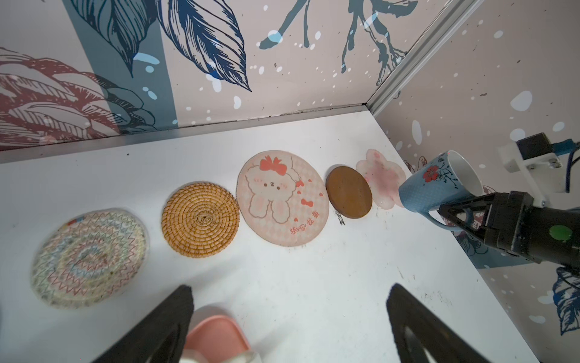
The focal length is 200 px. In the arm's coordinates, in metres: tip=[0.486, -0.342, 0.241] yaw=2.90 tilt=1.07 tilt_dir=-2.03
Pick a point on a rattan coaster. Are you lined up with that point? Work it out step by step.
Rattan coaster: pixel (201, 220)
Where the gripper would land if lowered vertically: (226, 309)
Error right in the picture ~ -0.053 m
Error up in the picture ~ 0.106 m
Picture right, in the arm's axes = (cos(yaw), sin(yaw)) = (cos(2.90), sin(2.90)) = (-0.971, 0.239)
Picture up, in the arm's axes = (-sin(yaw), cos(yaw)) = (-0.239, -0.971)
Move = error right * picture right + error up * picture up = -0.053 * (-0.971, 0.239) + 0.106 * (-0.239, -0.971) = (0.026, -0.116) m
Goal = tip + move = (0.486, -0.342) + (0.026, -0.116) = (0.512, -0.458) m
Distance to move = sqrt(0.026**2 + (-0.116)**2) = 0.119 m
Lined up (within 0.02 m)? 0.119 >= 0.02, so no
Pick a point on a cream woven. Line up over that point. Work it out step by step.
Cream woven: pixel (89, 254)
Where the gripper would land if lowered vertically: (226, 309)
Error right in the picture ~ -0.166 m
Error up in the picture ~ 0.052 m
Picture right, in the arm's axes = (cos(yaw), sin(yaw)) = (cos(2.90), sin(2.90)) = (-0.971, 0.239)
Picture up, in the arm's axes = (-sin(yaw), cos(yaw)) = (-0.239, -0.971)
Move = error right * picture right + error up * picture up = -0.166 * (-0.971, 0.239) + 0.052 * (-0.239, -0.971) = (0.149, -0.090) m
Goal = tip + move = (0.486, -0.342) + (0.149, -0.090) = (0.635, -0.432) m
Distance to move = sqrt(0.149**2 + (-0.090)**2) = 0.174 m
Lined up before the move (within 0.02 m)? 0.174 >= 0.02, so no
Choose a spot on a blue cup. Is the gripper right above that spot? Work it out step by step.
Blue cup: pixel (440, 185)
Where the gripper would land if lowered vertically: (226, 309)
Error right in the picture ~ 0.294 m
Error up in the picture ~ 0.155 m
Picture right, in the arm's axes = (cos(yaw), sin(yaw)) = (cos(2.90), sin(2.90)) = (-0.971, 0.239)
Picture up, in the arm's axes = (-sin(yaw), cos(yaw)) = (-0.239, -0.971)
Move = error right * picture right + error up * picture up = 0.294 * (-0.971, 0.239) + 0.155 * (-0.239, -0.971) = (-0.323, -0.080) m
Goal = tip + move = (0.486, -0.342) + (-0.323, -0.080) = (0.163, -0.422) m
Distance to move = sqrt((-0.323)**2 + (-0.080)**2) = 0.333 m
Lined up (within 0.02 m)? 0.333 >= 0.02, so no
